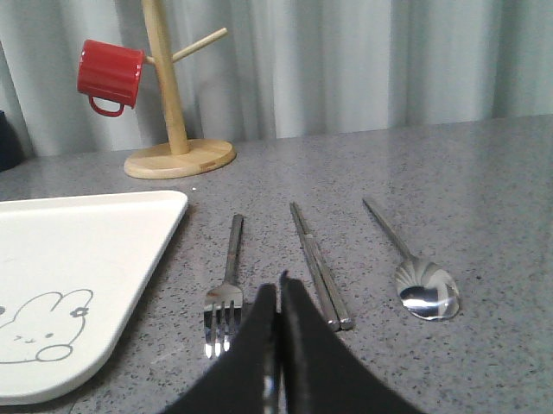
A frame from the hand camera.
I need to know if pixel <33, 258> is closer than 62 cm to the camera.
Yes.
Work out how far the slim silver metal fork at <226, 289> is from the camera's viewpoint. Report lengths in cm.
27.6 cm.
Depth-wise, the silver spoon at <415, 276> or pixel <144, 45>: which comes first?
The silver spoon at <415, 276>, by the look of it.
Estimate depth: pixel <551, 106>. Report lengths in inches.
I'd estimate 25.4 in.
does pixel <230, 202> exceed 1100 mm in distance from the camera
No.
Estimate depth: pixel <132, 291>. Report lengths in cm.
About 27.5 cm.
